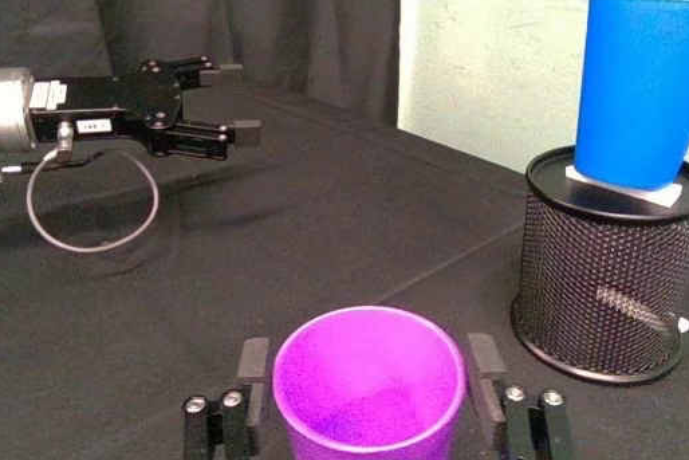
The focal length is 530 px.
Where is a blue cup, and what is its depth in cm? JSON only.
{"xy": [656, 58], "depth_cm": 21.5}
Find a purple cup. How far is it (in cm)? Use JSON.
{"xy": [370, 380], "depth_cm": 17.5}
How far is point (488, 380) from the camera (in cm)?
14.4
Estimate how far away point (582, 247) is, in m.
0.24
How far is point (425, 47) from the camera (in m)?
0.95
